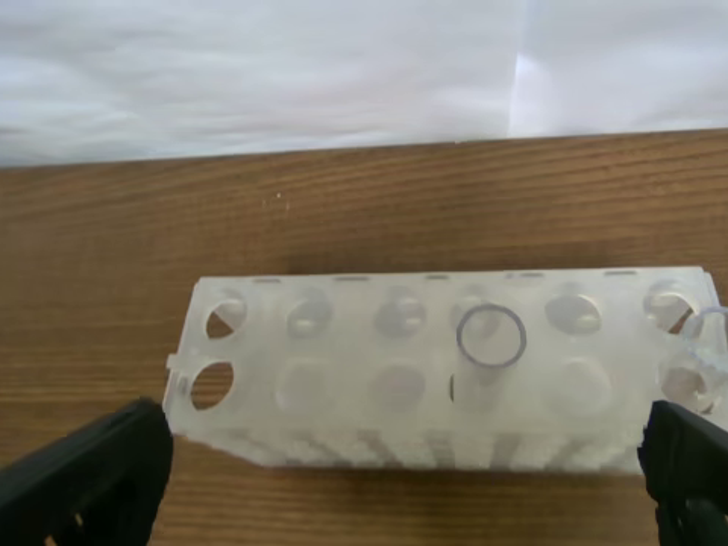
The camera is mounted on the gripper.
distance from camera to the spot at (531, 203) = 281 millimeters
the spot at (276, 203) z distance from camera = 318 millimeters
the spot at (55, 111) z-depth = 333 millimeters
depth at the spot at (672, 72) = 257 millimeters
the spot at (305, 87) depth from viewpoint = 294 millimeters
